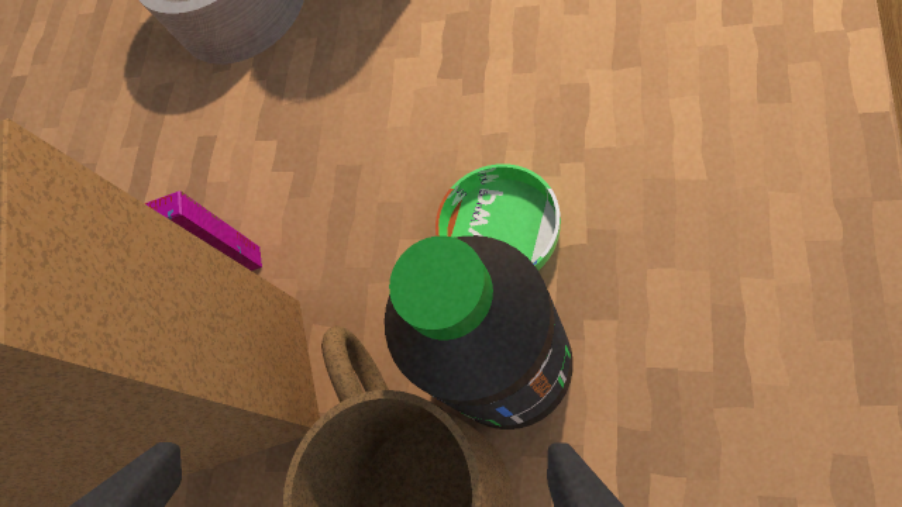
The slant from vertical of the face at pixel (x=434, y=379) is 35°.
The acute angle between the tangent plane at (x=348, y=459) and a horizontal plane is 89°.
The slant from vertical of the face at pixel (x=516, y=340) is 35°.
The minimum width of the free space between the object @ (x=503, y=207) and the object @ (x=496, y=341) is 0.6 cm.
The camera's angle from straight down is 26°.
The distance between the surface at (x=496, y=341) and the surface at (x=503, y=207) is 13.3 cm.
